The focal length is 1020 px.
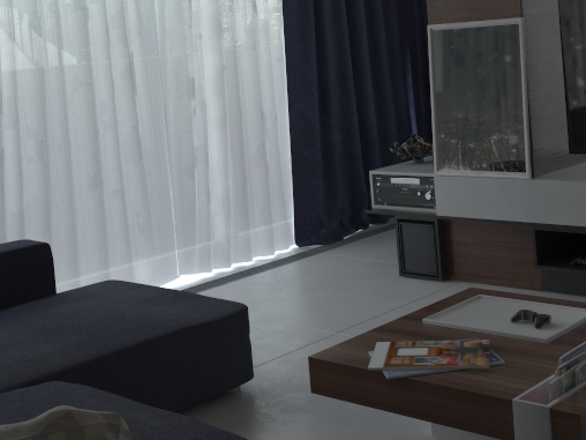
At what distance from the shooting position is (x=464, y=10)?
455 centimetres

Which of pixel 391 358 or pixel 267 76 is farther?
pixel 267 76

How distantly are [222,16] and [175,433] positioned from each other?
3204 millimetres

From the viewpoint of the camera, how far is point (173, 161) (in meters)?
5.19

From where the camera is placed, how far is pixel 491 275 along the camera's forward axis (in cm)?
475

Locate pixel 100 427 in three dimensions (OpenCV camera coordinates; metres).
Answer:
(-0.30, 0.32, 1.67)

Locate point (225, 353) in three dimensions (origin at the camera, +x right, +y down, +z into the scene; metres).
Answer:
(-0.23, 0.44, 3.53)

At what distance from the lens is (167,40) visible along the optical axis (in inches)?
202

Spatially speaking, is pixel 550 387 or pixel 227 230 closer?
pixel 550 387

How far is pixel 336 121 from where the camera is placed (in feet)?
19.8

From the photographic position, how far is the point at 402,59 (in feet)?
21.2

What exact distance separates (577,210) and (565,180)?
133 millimetres

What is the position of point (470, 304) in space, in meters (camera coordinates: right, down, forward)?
(0.54, 0.25, 3.21)

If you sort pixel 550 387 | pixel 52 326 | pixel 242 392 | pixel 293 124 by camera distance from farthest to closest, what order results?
pixel 293 124
pixel 242 392
pixel 52 326
pixel 550 387

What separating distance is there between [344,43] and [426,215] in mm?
1560

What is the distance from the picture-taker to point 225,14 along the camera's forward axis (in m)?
5.38

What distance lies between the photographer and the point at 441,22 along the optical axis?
465cm

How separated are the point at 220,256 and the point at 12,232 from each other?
1.27 metres

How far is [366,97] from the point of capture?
6.19m

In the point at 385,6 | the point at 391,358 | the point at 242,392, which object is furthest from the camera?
the point at 385,6

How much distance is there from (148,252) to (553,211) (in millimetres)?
1957

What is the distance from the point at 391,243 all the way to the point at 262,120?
1.01 m

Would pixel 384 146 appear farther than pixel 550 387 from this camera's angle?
Yes
